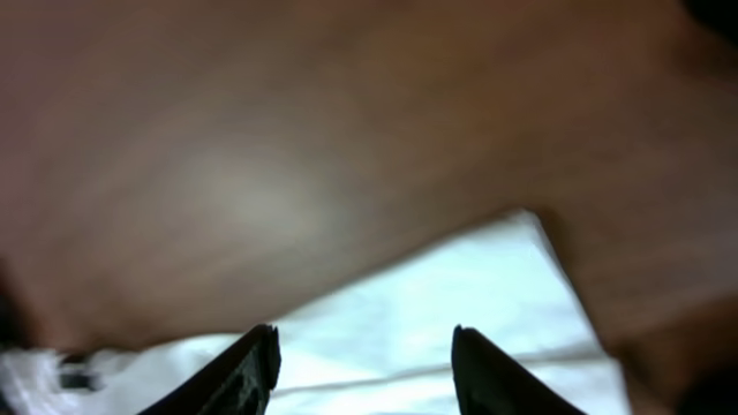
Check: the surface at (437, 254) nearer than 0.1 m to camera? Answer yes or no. No.
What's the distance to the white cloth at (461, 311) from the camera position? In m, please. 0.241 m.
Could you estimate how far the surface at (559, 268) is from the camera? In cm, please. 21.3 cm.
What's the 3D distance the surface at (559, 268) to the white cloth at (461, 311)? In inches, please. 2.6 in.
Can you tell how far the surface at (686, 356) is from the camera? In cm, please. 19.7 cm.
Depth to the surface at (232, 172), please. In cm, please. 29.1 cm.
